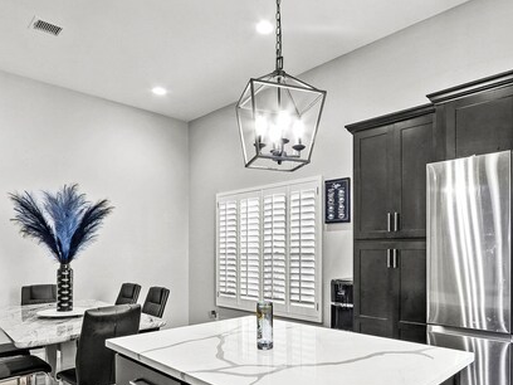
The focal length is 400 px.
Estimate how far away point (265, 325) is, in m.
1.789
